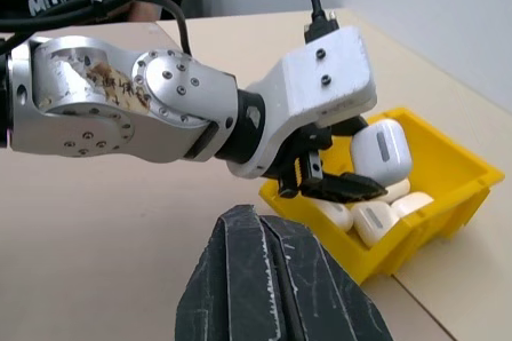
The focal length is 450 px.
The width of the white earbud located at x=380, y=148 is 3.8 cm.
